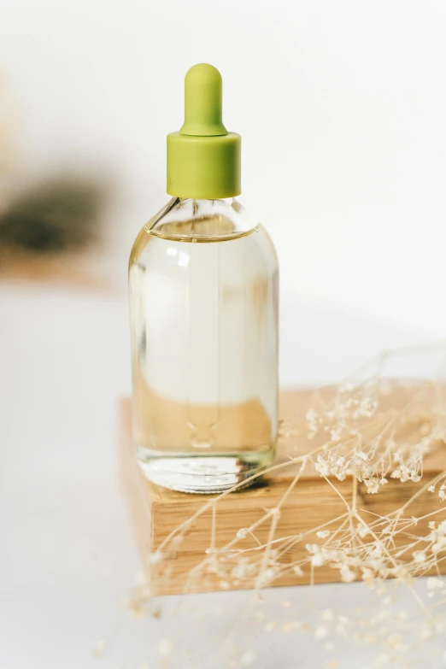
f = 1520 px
How far from the camera would you say the green dropper cap is, in m? Answer in JSON.
=> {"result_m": 0.459}
Please tell me the depth of pixel (160, 531) as seen from the camera. Measure in m. Answer in JSON.
=> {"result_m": 0.483}
Camera distance of pixel (430, 467), in m? Answer in JSON.
=> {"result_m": 0.496}
How far away from the viewer does pixel (108, 522) sit, in m? Answer in JSON.
=> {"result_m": 0.544}
